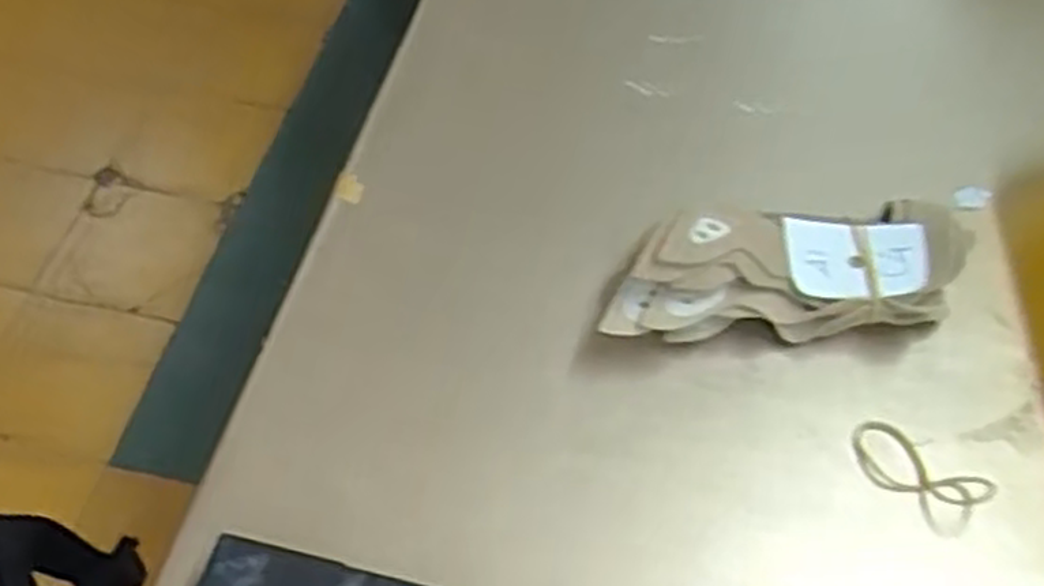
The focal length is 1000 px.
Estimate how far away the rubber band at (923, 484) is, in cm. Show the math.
Edge pixels: (852, 431), (981, 504)
Actual size ≈ 5.3 cm
Size in the image = √((981 − 852)² + (504 − 431)²) = 148 px
Depth = focal length × actual size ÷ size in the image = 1000 × 5.3 ÷ 148 = 35.8 cm
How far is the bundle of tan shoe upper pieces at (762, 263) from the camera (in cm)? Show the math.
Edge pixels: (620, 283), (965, 266)
Actual size ≈ 13.5 cm
Size in the image = √((965 − 620)² + (283 − 266)²) = 345 px
Depth = focal length × actual size ÷ size in the image = 1000 × 13.5 ÷ 345 = 39.1 cm
